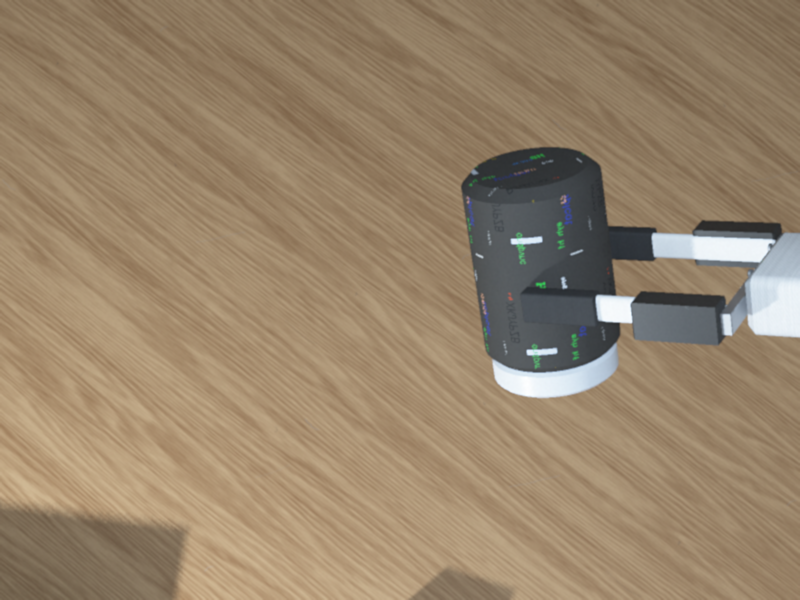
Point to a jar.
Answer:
[543, 246]

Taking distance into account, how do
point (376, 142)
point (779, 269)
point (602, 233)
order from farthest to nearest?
1. point (376, 142)
2. point (602, 233)
3. point (779, 269)

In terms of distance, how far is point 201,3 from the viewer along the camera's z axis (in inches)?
54.58

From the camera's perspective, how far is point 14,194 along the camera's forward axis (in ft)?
4.42

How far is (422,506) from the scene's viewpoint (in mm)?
1283

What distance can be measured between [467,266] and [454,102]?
126 mm

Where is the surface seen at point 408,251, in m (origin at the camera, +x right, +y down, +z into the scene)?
(0.006, -0.035, 1.332)

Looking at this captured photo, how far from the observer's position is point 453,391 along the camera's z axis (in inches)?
51.34

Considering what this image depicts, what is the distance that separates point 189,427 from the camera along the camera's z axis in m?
1.30

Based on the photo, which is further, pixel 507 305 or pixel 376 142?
pixel 376 142

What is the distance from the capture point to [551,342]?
3.278 feet

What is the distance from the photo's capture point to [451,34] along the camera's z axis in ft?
4.52

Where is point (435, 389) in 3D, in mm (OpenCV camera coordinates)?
(25, 63, 1305)

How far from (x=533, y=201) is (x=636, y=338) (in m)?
0.09

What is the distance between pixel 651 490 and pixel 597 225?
1.135 ft

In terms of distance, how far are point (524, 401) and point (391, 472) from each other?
106 millimetres

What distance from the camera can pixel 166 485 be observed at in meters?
1.29

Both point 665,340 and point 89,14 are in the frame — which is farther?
point 89,14
